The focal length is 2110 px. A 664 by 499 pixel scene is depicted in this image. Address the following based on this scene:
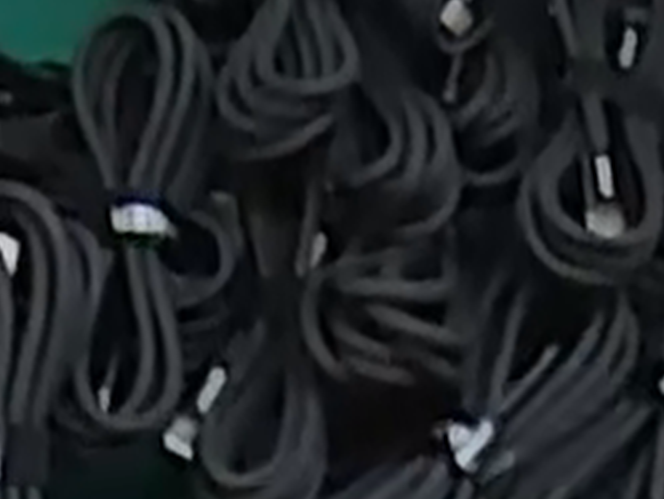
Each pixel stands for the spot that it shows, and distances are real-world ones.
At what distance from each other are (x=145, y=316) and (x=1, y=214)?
0.132 feet

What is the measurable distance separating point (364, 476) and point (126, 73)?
0.11m

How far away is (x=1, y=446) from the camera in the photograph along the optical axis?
17.00 inches

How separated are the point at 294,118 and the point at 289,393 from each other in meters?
0.06

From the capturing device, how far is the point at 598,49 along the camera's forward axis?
0.52 metres

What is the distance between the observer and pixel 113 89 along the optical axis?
491 mm

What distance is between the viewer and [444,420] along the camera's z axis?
471mm

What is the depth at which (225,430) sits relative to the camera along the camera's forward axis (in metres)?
0.45

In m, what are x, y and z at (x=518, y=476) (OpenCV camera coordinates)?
(0.041, 0.049, 0.466)

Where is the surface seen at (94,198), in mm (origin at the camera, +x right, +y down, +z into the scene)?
(-53, -11, 471)

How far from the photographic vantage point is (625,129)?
0.50 meters

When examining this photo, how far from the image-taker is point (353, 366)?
1.474 feet

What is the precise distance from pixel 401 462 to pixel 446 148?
72 millimetres

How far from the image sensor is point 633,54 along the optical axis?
1.712 feet

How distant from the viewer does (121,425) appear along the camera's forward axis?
1.464ft

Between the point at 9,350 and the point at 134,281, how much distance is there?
3.7cm

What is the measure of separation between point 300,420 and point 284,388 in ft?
0.04

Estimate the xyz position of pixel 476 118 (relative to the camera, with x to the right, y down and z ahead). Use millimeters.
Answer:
(35, -32, 514)
